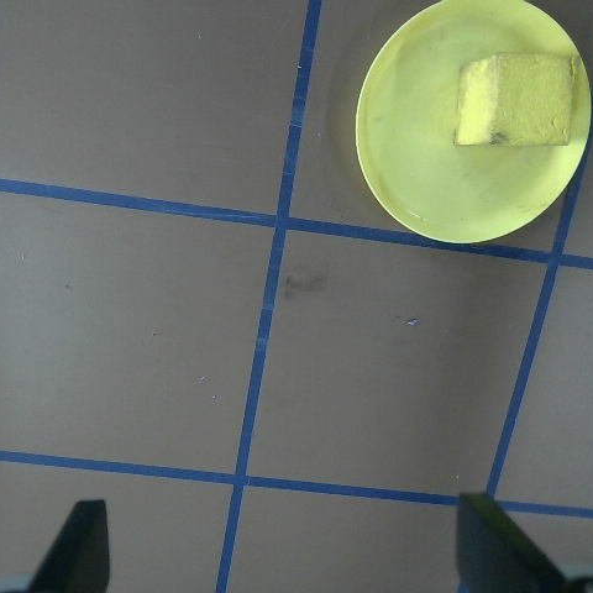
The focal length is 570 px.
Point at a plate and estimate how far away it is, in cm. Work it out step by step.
Location: (456, 194)
Edges: (356, 121), (589, 121)
Apparent size = 589 − 356 = 233 px
Physical size ≈ 18.2 cm
Depth = focal length × physical size / apparent size = 570 × 18.2 / 233 = 44.5 cm
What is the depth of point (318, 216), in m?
0.468
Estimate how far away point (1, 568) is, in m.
0.537
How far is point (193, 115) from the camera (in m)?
0.445
